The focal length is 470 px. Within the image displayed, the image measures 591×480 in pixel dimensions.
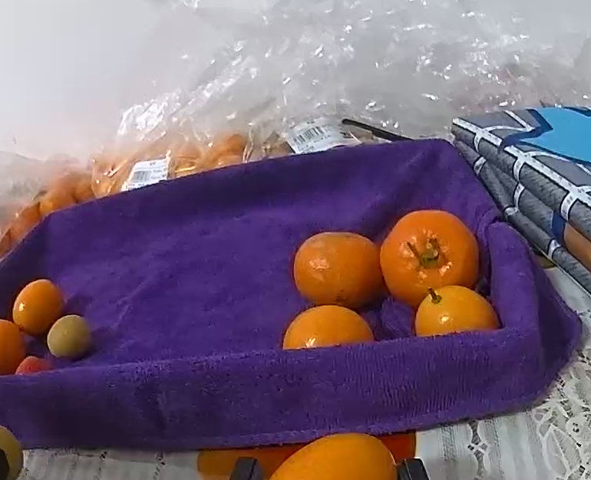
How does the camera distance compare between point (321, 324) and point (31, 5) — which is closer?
point (321, 324)

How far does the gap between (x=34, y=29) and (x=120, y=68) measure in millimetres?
133

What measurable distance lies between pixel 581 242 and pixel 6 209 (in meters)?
0.467

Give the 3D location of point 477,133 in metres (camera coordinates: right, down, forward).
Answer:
(0.108, -0.069, 0.271)

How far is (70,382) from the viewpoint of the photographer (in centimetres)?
16.8

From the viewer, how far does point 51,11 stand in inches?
17.86

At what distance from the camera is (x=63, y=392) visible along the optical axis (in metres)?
0.170

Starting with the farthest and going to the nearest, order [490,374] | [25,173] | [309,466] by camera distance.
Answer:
[25,173]
[490,374]
[309,466]

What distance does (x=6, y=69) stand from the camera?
19.19 inches

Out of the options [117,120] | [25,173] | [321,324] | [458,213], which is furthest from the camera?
[117,120]

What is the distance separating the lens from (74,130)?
1.705 feet

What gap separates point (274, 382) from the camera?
0.153 metres

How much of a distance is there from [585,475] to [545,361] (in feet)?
0.148

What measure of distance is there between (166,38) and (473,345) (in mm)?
454

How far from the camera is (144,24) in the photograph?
0.459m

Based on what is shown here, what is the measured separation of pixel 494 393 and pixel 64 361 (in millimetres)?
216

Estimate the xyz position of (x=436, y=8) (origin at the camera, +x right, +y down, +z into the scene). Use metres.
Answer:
(0.124, -0.226, 0.396)

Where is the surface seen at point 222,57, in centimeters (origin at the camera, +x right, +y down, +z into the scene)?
(-7.4, -18.7, 45.0)

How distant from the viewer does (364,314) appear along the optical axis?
0.208m

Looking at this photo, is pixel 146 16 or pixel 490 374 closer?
pixel 490 374

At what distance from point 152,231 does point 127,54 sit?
25.1cm

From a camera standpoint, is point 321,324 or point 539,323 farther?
point 321,324

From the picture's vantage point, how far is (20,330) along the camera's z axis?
24.9 centimetres
